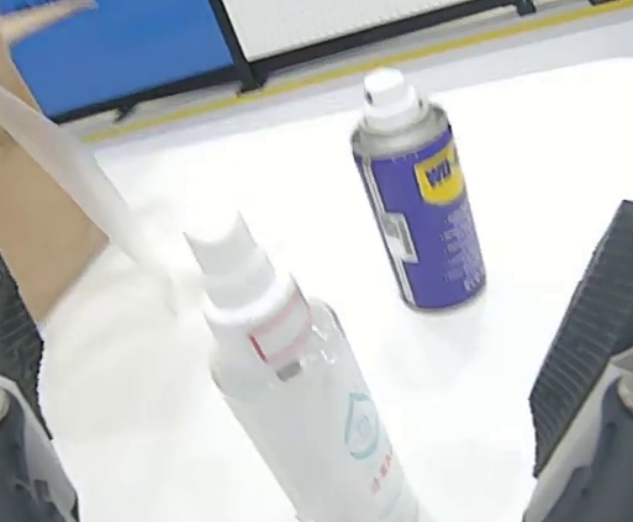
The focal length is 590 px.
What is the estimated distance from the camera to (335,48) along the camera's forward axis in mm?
2476

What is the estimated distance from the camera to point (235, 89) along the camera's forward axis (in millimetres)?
2583

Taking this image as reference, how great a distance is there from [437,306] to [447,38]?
2085 millimetres

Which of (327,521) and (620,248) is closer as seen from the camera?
(620,248)

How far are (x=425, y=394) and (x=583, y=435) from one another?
0.188 metres

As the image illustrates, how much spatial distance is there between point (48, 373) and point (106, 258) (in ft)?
0.353

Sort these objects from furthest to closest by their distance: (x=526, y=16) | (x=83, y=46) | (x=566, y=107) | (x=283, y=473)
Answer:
(x=83, y=46) → (x=526, y=16) → (x=566, y=107) → (x=283, y=473)

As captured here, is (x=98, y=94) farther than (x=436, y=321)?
Yes

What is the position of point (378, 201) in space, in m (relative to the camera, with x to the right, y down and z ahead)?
(0.026, -0.023, 0.262)

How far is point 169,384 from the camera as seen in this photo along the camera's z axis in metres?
0.323

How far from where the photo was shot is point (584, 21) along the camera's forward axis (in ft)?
6.103

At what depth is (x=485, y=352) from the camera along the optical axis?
0.265 metres

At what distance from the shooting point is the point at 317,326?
6.55 inches

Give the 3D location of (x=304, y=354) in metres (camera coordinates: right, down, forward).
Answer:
(-0.004, 0.026, 0.162)

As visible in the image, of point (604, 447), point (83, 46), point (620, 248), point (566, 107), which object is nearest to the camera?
point (604, 447)

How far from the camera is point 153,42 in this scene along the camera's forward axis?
251.0 centimetres

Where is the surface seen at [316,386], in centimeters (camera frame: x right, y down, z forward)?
(-0.1, 3.5, 16.7)

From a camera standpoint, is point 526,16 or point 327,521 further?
point 526,16

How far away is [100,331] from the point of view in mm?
382

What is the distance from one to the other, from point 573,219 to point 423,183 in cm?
10.8

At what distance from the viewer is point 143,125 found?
2.585 meters

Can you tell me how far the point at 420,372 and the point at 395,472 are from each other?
72 mm

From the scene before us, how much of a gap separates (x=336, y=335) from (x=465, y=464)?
93 millimetres
